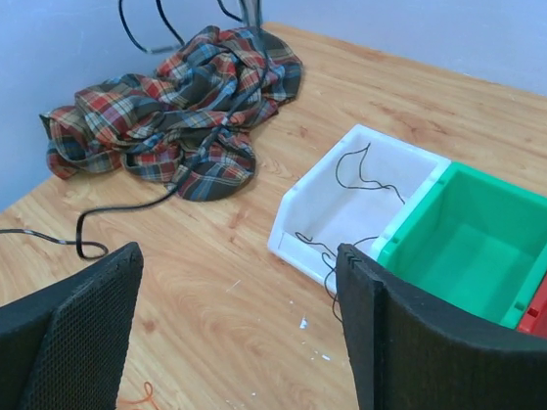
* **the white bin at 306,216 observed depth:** 19.4 inches.
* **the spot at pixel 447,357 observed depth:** 2.6 inches.
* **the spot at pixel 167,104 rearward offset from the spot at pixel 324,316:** 6.9 inches.
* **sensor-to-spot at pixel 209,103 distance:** 24.7 inches.
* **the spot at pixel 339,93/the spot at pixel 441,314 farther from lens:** The spot at pixel 339,93.
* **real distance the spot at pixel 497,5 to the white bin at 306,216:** 15.5 inches.
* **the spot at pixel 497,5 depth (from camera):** 22.5 inches.
